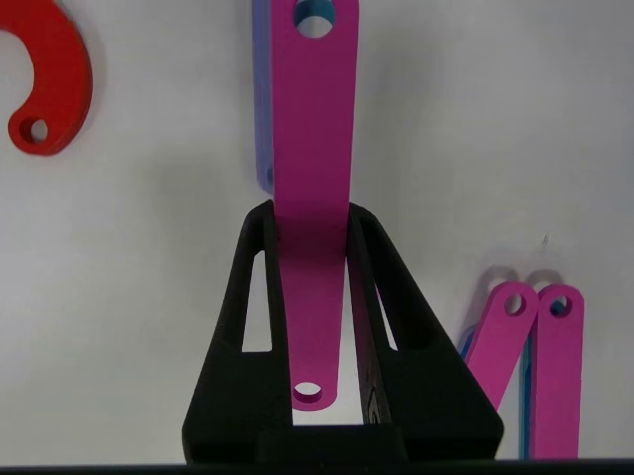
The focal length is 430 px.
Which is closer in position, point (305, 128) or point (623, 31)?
point (305, 128)

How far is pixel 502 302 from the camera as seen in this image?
0.177 m

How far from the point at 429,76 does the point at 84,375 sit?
0.609 ft

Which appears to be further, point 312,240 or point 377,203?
point 377,203

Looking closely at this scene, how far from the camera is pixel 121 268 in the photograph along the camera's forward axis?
16.5 centimetres

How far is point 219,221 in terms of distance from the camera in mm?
168

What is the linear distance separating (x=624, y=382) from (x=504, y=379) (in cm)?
6.4

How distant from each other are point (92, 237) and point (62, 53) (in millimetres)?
69

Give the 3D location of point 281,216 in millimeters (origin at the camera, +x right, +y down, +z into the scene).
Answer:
(-10, -6, 120)

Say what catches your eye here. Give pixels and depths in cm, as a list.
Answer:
- pink strip [314, 132]: 11.2 cm

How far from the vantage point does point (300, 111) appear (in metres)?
0.110

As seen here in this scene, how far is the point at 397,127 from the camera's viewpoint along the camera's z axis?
0.567 feet

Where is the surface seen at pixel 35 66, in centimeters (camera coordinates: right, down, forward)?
(-10.2, -6.2, 14.4)

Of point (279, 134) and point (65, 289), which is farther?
point (65, 289)

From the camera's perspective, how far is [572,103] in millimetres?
181

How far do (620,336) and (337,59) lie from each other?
0.181 m

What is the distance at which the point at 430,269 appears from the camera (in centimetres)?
18.3

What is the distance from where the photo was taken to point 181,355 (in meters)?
0.173
